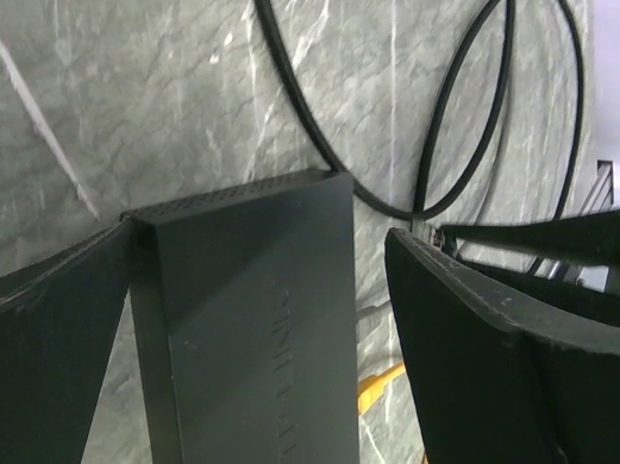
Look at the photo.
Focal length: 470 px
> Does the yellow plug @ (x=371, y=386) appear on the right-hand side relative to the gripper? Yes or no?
Yes
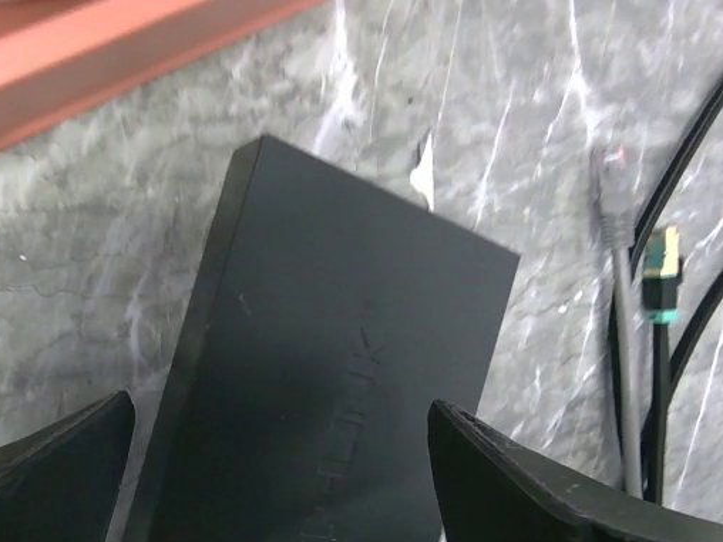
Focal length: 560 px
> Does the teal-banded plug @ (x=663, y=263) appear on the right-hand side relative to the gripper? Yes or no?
Yes
